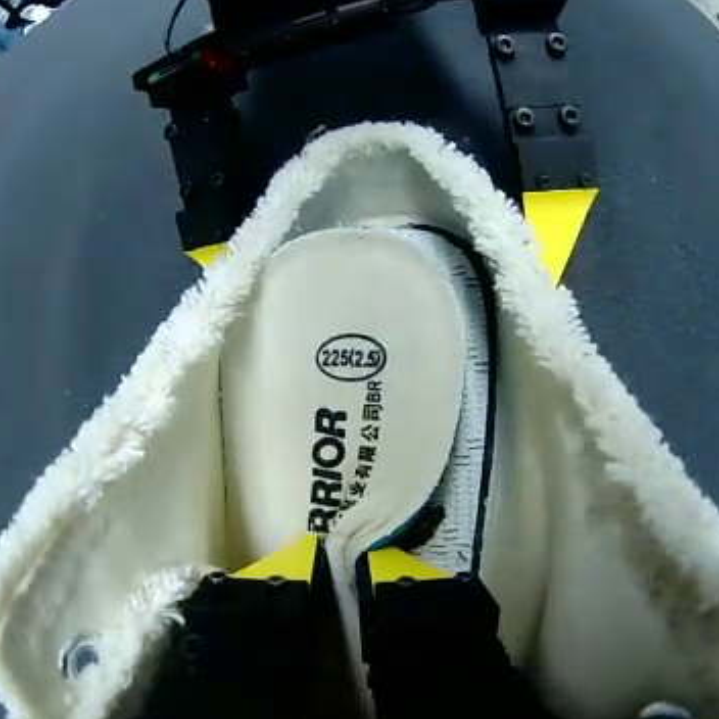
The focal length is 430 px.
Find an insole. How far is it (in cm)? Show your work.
Position in the image: (346, 348)
Opposite edges: (338, 229), (351, 533)
Span in pixels = √((351 − 338)² + (533 − 229)²) = 304 px
Actual span ≈ 6.7 cm
Distance from the camera = focal length × actual span ÷ span in pixels = 430 × 6.7 ÷ 304 = 9.5 cm
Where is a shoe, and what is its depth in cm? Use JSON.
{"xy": [372, 387], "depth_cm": 9.2}
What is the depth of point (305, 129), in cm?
14.7
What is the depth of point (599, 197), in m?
0.118
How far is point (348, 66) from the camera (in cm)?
14.9
